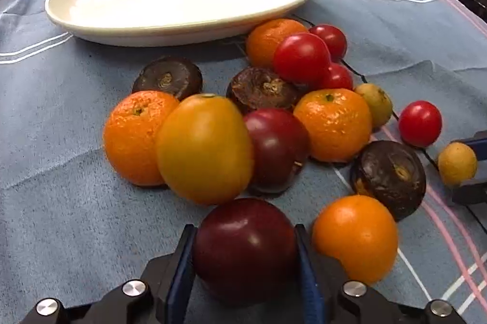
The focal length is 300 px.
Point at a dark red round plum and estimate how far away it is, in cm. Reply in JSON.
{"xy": [245, 250], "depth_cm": 9.1}
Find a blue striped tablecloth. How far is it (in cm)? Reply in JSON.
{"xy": [8, 152], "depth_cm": 13.8}
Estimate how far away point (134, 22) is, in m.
0.210
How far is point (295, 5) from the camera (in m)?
0.187
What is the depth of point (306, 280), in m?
0.091
